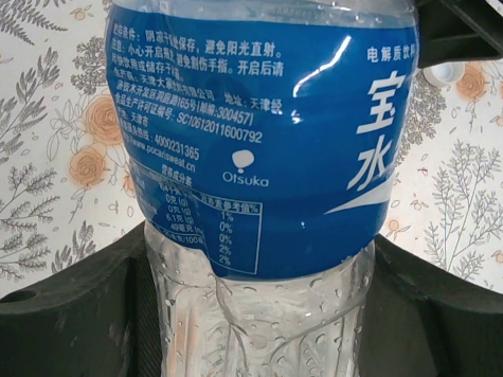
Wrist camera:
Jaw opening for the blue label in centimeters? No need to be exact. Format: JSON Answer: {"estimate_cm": 5}
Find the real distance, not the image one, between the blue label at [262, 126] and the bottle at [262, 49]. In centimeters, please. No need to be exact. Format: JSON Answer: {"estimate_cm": 1}
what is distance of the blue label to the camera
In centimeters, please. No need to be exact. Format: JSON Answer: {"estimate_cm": 6}
